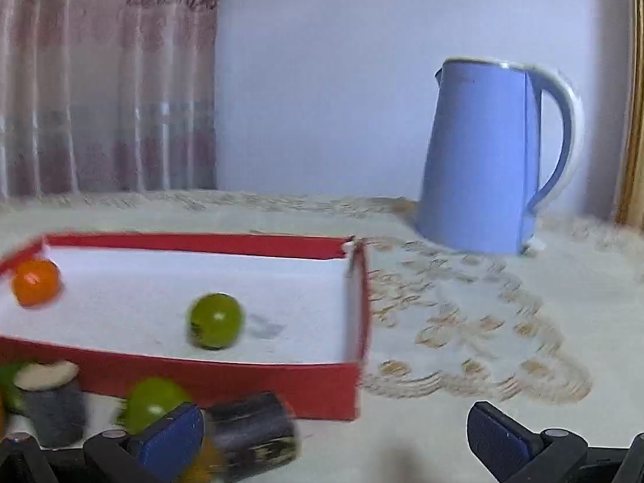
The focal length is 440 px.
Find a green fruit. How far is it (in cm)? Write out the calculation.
Location: (215, 318)
Edge pixels: (216, 293), (216, 349)
Size in the image = 349 - 293 = 56 px
Real size ≈ 3.5 cm
Depth = focal length * real size / size in the image = 440 * 3.5 / 56 = 27.5 cm
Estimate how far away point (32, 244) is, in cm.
34.7
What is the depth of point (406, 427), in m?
0.215
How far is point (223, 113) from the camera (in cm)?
130.8
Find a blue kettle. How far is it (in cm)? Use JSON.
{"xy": [481, 192], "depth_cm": 46.7}
